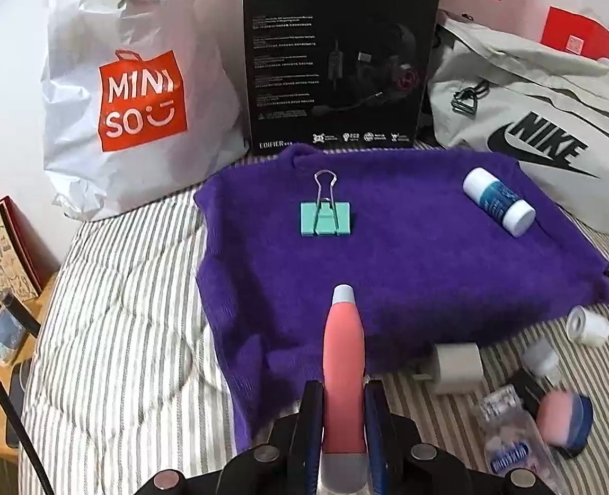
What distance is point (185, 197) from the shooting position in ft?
1.145

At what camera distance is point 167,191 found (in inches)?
13.38

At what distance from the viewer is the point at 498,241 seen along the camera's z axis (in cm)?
27.2

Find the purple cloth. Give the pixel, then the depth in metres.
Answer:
[400, 236], 0.277 metres

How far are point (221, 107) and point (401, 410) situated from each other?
32.7 cm

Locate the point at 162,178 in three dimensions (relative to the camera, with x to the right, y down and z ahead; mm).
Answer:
(-151, -78, 320)

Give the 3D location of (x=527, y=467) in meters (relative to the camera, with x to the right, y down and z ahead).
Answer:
(0.116, 0.111, 0.110)

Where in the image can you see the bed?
[124, 310]

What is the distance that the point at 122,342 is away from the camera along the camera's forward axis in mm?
220

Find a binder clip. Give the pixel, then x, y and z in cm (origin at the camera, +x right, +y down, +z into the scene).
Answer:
[325, 218], at (1.8, -2.5, 27.8)

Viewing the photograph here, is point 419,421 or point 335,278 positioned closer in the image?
point 419,421

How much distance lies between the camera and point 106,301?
0.824 feet

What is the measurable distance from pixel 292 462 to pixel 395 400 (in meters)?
0.134

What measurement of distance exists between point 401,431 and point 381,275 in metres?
0.176

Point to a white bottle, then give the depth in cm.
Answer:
[497, 200], 27.6 cm

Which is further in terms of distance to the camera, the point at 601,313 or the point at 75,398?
the point at 601,313

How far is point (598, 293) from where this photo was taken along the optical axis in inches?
7.64

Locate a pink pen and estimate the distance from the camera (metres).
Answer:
(344,363), 0.116 metres

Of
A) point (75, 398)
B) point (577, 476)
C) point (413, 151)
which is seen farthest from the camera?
point (413, 151)

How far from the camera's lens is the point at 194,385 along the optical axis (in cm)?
19.4

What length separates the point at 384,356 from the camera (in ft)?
0.581

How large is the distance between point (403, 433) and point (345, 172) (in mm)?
280
